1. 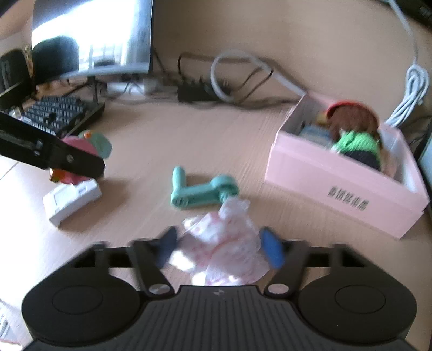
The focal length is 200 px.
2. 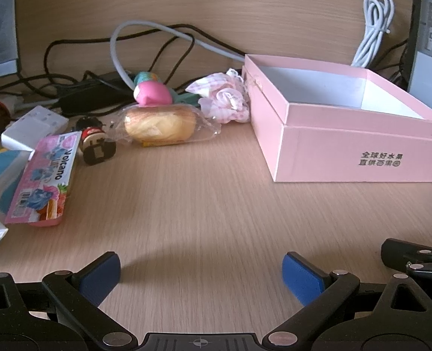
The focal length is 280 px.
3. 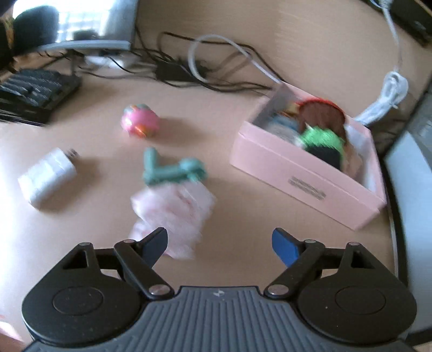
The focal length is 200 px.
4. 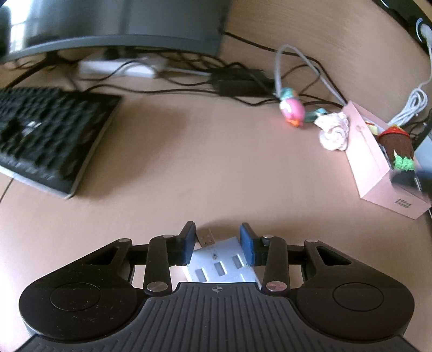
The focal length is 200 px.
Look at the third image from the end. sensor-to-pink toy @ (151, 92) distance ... 12.0 in
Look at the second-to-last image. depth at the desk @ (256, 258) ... 7.6 in
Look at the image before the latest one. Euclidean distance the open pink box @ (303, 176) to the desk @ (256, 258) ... 4.1 in
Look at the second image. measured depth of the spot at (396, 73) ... 14.8 in
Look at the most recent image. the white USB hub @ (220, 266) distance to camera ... 4.9 in
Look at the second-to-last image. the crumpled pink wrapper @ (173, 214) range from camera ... 6.7 in
